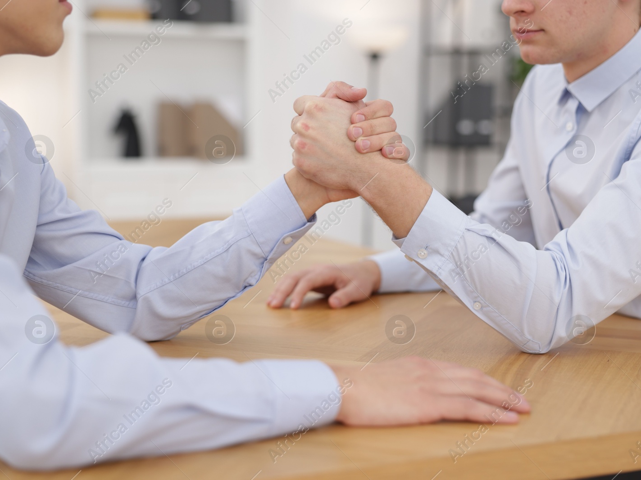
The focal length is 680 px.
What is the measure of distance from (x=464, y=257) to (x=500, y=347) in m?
0.15

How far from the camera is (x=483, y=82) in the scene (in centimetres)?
440

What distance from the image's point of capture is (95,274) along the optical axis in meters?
1.05

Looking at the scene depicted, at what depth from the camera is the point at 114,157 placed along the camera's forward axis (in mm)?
4173

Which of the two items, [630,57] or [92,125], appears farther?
[92,125]

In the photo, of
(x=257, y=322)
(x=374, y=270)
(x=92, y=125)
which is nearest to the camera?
(x=257, y=322)

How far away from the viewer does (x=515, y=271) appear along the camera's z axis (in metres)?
0.98

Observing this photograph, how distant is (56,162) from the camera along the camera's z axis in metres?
4.00

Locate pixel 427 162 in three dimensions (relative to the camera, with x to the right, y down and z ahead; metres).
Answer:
(0.74, -0.54, 4.69)

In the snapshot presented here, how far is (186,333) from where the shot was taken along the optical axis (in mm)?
1080

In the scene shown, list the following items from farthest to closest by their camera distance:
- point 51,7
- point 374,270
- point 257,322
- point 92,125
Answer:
point 92,125
point 374,270
point 257,322
point 51,7

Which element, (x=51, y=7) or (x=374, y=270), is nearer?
(x=51, y=7)

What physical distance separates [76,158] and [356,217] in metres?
1.87

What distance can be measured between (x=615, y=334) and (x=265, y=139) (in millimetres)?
3509

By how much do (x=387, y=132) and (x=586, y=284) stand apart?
39 cm

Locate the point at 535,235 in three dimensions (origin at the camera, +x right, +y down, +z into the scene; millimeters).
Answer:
(506, -11, 1596)

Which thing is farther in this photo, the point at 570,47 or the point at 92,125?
the point at 92,125

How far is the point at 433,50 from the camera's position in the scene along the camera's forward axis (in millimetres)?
4535

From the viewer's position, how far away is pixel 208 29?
4.12 meters

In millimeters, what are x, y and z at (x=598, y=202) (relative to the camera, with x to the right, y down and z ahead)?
(427, -57, 1045)

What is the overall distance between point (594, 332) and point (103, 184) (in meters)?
3.31

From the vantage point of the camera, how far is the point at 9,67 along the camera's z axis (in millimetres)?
3821

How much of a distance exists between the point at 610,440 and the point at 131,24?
3807 millimetres
